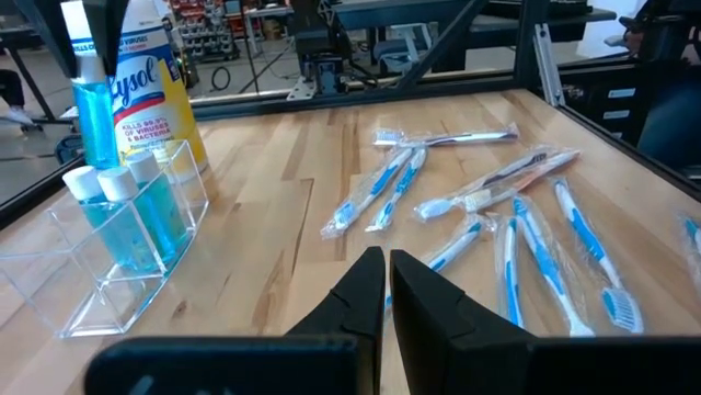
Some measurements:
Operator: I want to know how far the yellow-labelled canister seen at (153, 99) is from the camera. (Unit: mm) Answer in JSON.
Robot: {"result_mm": 388}
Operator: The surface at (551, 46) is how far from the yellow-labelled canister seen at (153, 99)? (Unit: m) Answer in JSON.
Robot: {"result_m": 0.590}
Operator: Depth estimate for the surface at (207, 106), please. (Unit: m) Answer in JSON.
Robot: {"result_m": 0.660}
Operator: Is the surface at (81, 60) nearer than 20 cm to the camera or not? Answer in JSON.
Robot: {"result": false}
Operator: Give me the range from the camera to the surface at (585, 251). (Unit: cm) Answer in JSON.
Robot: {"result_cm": 29.2}
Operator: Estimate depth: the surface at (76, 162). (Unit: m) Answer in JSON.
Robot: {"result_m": 0.512}
